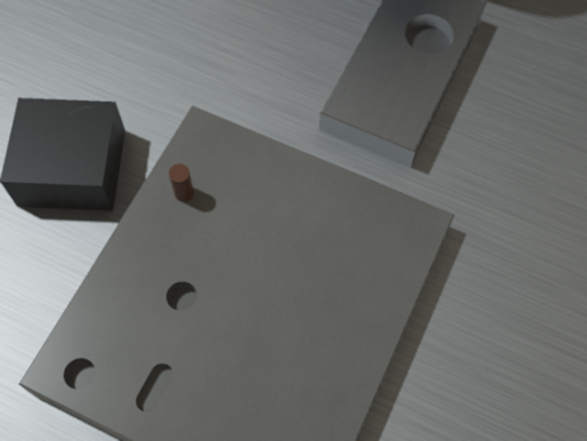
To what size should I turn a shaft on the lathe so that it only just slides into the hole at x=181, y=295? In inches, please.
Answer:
0.4
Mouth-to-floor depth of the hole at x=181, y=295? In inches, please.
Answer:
0.2
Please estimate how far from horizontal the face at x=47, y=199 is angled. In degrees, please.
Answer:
90
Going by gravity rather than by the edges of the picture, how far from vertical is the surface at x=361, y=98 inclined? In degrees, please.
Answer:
90
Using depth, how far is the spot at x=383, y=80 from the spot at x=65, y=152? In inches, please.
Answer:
4.6
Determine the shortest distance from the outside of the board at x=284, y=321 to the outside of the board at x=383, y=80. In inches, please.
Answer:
0.6
